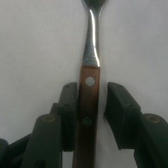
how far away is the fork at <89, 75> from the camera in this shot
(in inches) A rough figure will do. 3 inches
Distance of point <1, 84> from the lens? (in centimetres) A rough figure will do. 11 centimetres
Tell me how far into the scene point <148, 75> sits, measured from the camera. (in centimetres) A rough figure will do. 11 centimetres
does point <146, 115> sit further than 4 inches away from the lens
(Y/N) N
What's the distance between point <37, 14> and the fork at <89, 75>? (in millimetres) 64 millimetres
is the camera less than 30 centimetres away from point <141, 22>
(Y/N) Y
